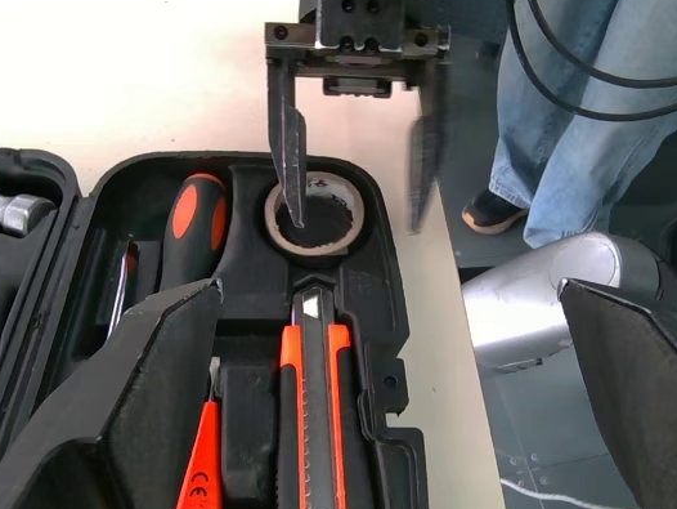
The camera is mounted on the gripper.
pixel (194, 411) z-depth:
8.7 cm.
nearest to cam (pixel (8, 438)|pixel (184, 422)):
Pixel (184, 422).
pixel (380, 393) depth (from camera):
18.9 cm.
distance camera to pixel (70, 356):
19.8 cm.
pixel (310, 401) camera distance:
19.4 cm.
